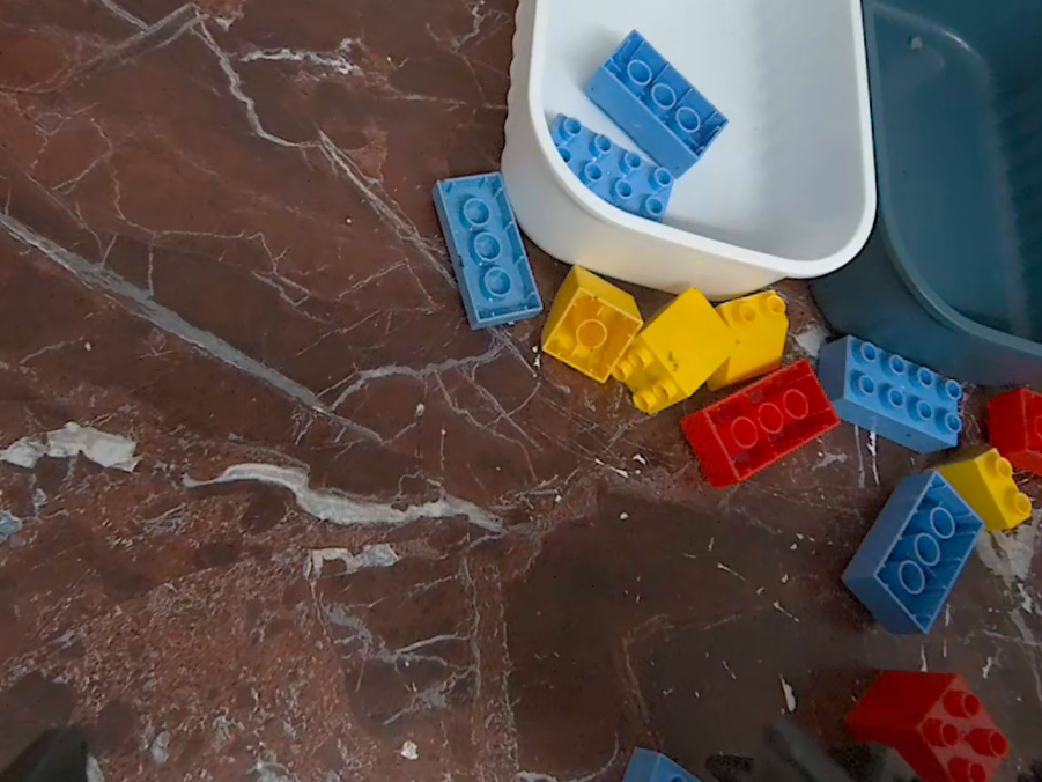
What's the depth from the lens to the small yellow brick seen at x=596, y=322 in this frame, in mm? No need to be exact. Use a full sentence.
In this image, the depth of the small yellow brick seen at x=596, y=322 is roughly 331mm.
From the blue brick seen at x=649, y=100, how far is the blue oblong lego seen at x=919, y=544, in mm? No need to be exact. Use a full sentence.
The blue brick seen at x=649, y=100 and the blue oblong lego seen at x=919, y=544 are 228mm apart.
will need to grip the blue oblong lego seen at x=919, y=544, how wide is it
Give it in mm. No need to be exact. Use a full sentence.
The width across the blue oblong lego seen at x=919, y=544 works out to 44mm.
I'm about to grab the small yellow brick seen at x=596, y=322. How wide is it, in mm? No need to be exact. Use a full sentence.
A gripper closing on the small yellow brick seen at x=596, y=322 needs an opening of about 38mm.
